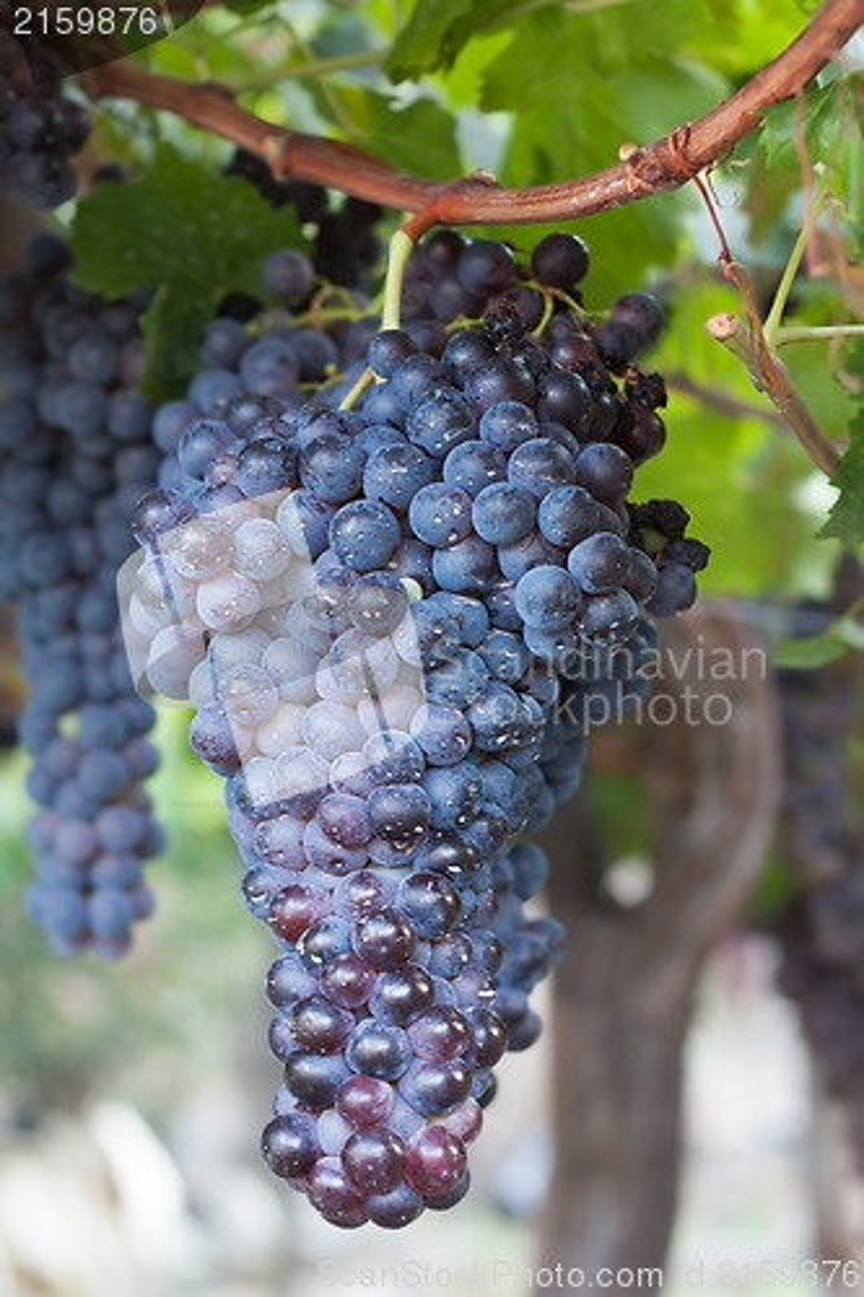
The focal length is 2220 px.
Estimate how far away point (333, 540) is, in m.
0.515
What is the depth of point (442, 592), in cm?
51.8
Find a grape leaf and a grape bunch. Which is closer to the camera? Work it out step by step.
Grape leaf: at (177, 252), depth ≈ 68.4 cm
Grape bunch: at (408, 675), depth ≈ 51.7 cm
Comparison: 51.7 < 68.4
Closer to the camera: grape bunch
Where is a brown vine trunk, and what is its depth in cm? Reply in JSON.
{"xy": [649, 953], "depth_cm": 112.0}
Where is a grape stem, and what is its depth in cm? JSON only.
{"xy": [774, 387], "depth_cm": 55.8}
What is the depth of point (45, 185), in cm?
66.2
